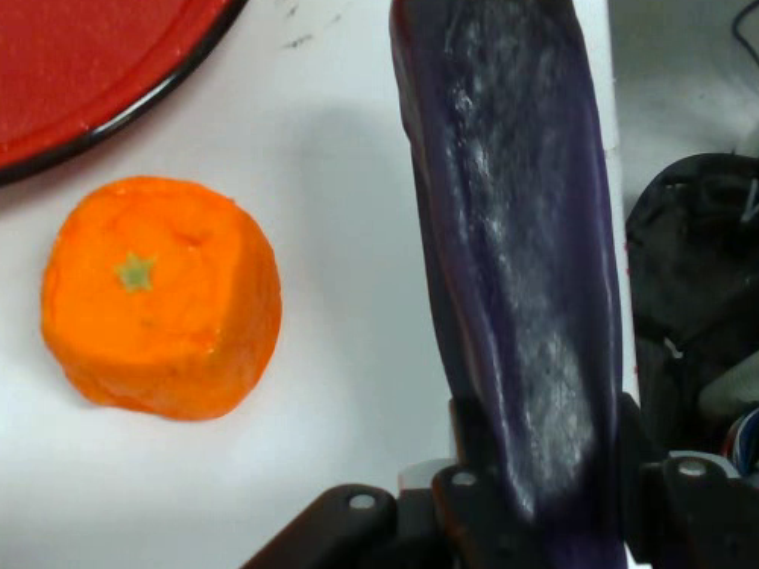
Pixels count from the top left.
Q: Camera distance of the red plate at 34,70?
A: Relative to the camera, the red plate at 34,70 sits at a depth of 28.1 cm.
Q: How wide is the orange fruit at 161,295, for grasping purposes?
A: The true width of the orange fruit at 161,295 is 6.7 cm.
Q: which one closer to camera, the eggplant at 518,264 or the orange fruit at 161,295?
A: Of the eggplant at 518,264 and the orange fruit at 161,295, nearest the camera position is the eggplant.
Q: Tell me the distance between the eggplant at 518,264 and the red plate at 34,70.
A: As the crow flies, the eggplant at 518,264 to the red plate at 34,70 is 18.3 cm.
